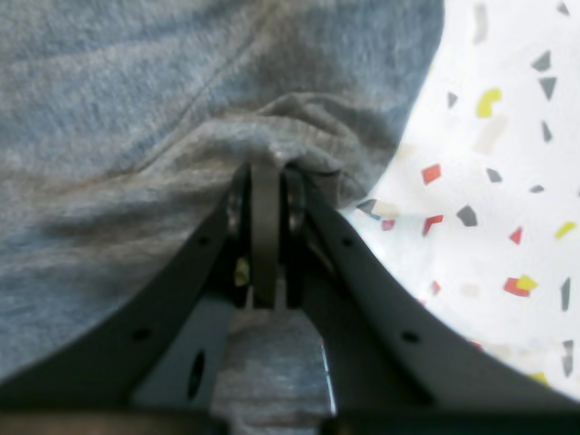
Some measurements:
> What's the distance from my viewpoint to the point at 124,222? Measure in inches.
Looks like 5.6 inches.
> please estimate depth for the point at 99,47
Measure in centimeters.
It's roughly 13.2 centimeters from the lens.
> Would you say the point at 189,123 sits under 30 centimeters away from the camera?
Yep
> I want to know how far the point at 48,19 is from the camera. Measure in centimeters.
I'd estimate 13.2 centimeters.
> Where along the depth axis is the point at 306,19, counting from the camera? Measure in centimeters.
It's roughly 12.6 centimeters from the lens.
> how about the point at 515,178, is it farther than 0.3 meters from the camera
Nope
